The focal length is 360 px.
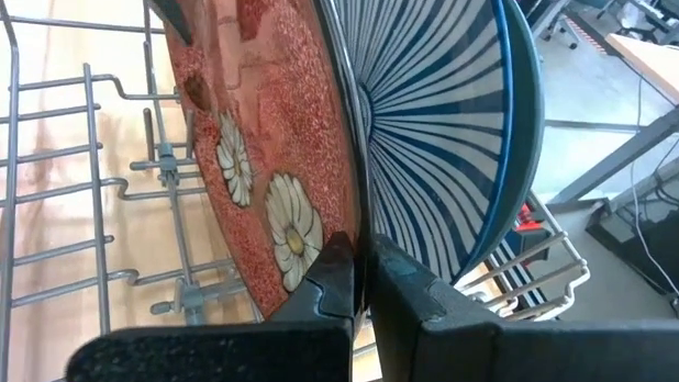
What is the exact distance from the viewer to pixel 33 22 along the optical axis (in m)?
0.291

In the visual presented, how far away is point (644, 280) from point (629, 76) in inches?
116.12

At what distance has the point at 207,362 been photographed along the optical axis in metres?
0.035

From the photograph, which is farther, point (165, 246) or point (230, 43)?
point (165, 246)

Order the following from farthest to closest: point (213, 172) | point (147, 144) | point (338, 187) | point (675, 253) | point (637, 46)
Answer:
point (675, 253) > point (637, 46) > point (147, 144) > point (213, 172) > point (338, 187)

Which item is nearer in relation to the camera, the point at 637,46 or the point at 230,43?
the point at 230,43

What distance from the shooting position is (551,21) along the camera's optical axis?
295.4 centimetres

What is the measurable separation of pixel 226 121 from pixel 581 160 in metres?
2.670

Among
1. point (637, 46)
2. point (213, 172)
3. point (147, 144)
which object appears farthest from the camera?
point (637, 46)

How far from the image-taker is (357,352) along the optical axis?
231mm

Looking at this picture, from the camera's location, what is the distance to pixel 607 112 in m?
2.910

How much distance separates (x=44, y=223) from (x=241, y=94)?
0.170 m

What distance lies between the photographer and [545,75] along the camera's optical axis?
2.958 m

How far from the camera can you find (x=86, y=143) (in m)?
0.268

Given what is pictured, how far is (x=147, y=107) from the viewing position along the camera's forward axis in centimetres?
30.9

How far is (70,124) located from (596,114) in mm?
3420

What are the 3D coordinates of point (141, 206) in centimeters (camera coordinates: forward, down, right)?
(25.2, 1.1, -14.0)

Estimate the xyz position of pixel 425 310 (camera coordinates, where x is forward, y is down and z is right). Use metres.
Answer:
(0.063, 0.021, 0.015)

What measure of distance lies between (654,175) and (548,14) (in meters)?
1.811

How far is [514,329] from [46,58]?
40.1 cm

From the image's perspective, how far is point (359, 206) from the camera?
0.098 metres

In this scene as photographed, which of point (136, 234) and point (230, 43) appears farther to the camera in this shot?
point (136, 234)

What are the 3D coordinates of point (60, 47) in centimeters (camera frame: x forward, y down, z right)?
(31.6, -12.8, -24.9)
